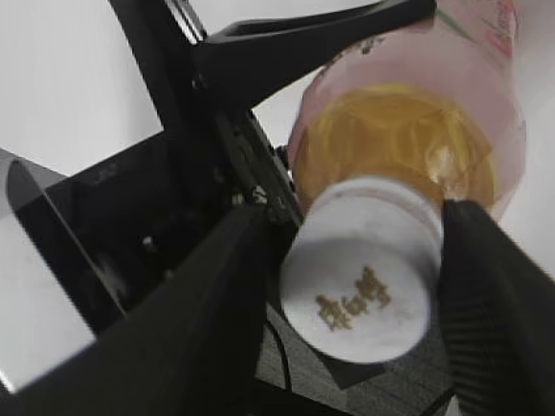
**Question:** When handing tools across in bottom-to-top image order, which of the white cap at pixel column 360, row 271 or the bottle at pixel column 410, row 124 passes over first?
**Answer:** the white cap

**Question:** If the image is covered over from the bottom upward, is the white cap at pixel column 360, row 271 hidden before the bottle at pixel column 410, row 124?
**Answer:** yes

